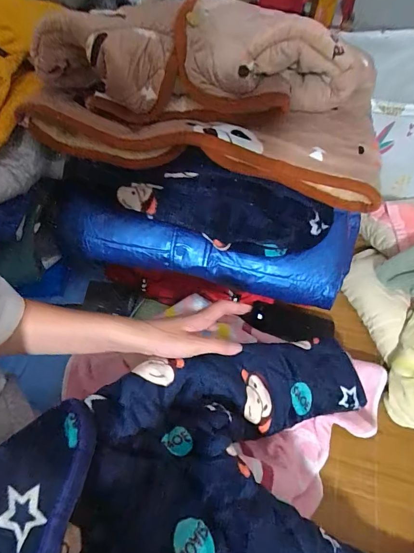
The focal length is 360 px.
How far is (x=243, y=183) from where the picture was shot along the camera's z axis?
501 millimetres

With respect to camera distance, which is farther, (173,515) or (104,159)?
(104,159)

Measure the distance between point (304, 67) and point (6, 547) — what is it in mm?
527

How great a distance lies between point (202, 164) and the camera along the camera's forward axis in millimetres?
494

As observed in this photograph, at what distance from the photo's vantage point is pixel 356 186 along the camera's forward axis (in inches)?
18.07

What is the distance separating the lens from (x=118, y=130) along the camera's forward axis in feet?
1.609

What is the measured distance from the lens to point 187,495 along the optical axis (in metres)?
0.339

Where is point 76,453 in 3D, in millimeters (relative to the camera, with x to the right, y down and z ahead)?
(-106, 144, 286)

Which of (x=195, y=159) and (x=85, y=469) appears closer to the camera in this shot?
(x=85, y=469)

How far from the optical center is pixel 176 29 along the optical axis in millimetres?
456

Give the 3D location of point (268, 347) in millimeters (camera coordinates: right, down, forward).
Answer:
(96, 112, 566)

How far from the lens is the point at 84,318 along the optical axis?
408 mm

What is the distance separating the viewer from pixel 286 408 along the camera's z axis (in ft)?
1.757

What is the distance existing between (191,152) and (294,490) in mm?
481

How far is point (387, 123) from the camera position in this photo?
0.792 metres

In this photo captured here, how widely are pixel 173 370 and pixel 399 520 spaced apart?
1.348ft

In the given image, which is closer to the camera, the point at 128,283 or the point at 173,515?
the point at 173,515

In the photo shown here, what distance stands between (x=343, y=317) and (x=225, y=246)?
1.122ft

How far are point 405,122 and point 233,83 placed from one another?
1.795 feet

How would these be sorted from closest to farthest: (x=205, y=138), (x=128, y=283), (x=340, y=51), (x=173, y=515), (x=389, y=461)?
1. (x=173, y=515)
2. (x=340, y=51)
3. (x=205, y=138)
4. (x=389, y=461)
5. (x=128, y=283)

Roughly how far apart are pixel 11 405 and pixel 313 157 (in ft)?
1.528

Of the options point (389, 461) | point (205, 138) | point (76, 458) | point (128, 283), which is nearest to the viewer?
point (76, 458)

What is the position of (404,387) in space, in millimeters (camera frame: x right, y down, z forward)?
(317, 180, 588)
